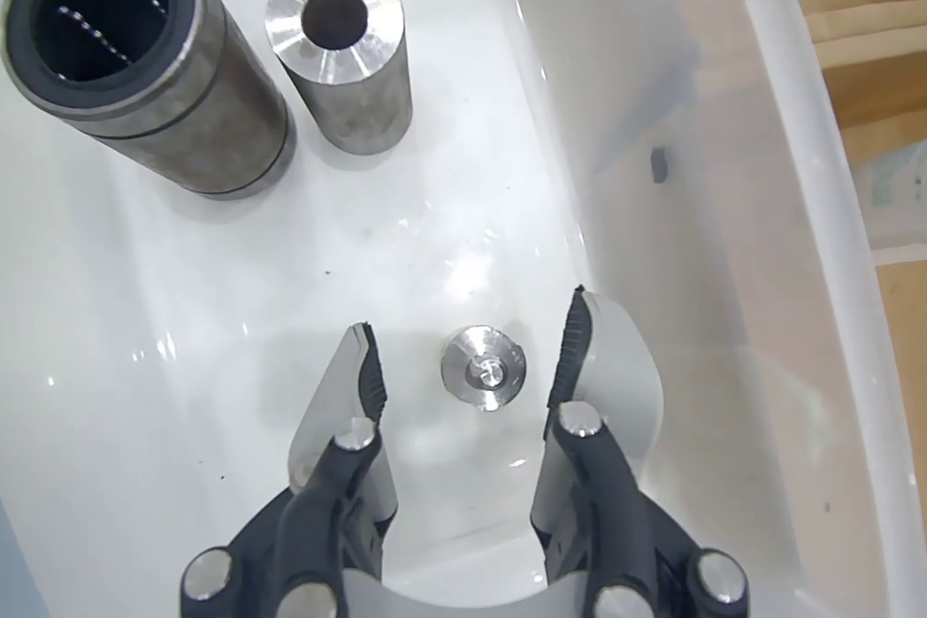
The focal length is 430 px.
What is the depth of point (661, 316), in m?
0.140
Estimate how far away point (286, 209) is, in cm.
16.1
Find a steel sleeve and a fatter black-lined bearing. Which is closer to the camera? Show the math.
Steel sleeve: pixel (343, 57), depth: about 11.3 cm
Fatter black-lined bearing: pixel (146, 61), depth: about 9.1 cm
Depths: 9.1 < 11.3
Closer to the camera: fatter black-lined bearing
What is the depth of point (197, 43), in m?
0.093
